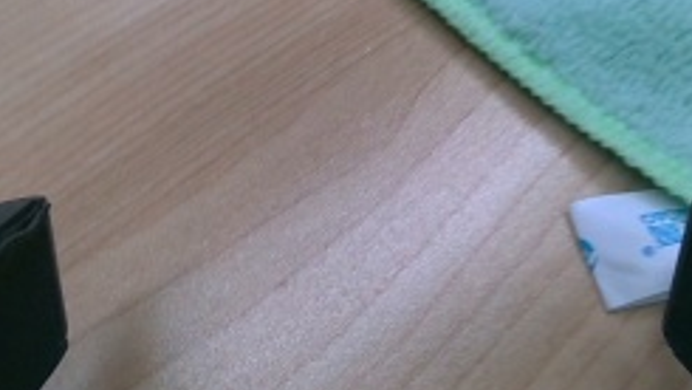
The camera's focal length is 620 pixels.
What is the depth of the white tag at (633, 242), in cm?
11.5
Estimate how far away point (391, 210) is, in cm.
11.6
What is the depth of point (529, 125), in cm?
12.2
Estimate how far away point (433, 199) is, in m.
0.116
